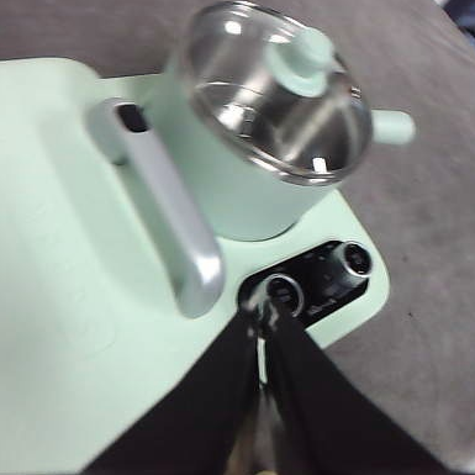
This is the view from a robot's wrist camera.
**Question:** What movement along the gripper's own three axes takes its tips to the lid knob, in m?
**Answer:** right by 0.024, up by 0.019, forward by 0.266

